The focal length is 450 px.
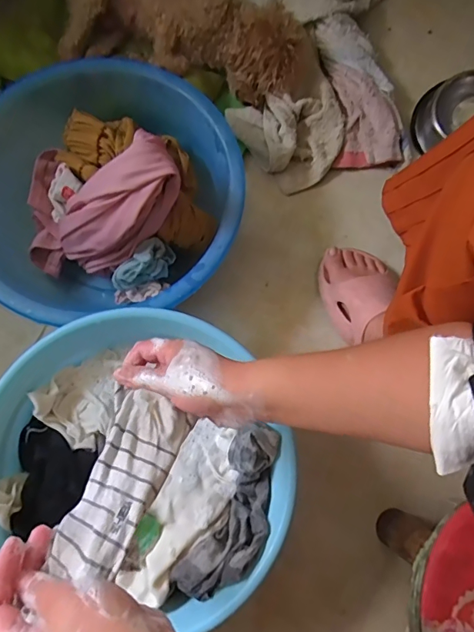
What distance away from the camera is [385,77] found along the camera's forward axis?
726mm

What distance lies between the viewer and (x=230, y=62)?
686mm

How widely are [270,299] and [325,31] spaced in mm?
460

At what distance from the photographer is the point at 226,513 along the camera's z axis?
503mm

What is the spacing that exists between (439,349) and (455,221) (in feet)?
0.483

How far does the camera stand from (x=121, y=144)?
589 millimetres

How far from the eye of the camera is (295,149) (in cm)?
71.8

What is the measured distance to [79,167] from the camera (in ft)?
1.944

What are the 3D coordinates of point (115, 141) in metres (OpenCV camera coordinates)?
(-0.159, -0.229, 0.593)

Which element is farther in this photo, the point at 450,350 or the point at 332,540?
the point at 332,540

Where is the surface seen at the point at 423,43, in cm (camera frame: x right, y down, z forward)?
(33.7, -49.2, 81.7)

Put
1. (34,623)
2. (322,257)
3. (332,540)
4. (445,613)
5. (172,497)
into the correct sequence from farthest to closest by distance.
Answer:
(322,257)
(332,540)
(172,497)
(445,613)
(34,623)

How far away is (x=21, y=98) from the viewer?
622 millimetres

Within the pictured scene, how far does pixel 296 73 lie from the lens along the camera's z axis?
0.711 meters

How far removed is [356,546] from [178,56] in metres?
0.737

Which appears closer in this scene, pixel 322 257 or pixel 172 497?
pixel 172 497

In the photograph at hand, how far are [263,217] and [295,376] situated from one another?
1.415 feet

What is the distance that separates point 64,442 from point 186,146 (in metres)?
0.436

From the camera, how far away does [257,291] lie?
2.205 feet

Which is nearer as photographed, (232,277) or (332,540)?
(332,540)

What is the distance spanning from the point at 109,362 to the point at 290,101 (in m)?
0.481

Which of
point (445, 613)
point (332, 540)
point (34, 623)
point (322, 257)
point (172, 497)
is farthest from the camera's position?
point (322, 257)

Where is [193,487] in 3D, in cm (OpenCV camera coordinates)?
(-4.9, 19.3, 50.9)
